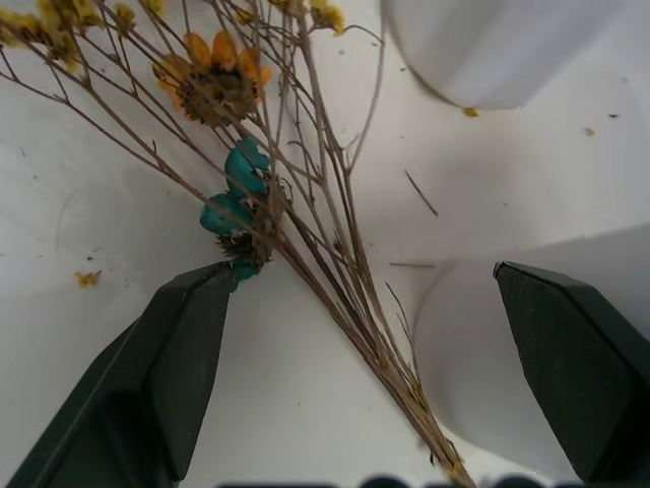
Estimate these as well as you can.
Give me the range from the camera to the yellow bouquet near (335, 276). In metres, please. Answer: 0.152 metres
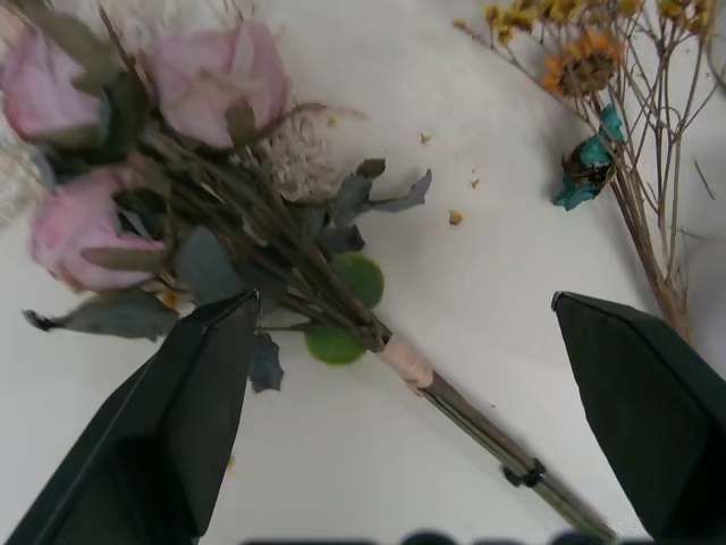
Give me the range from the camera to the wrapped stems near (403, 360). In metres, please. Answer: 0.194 metres
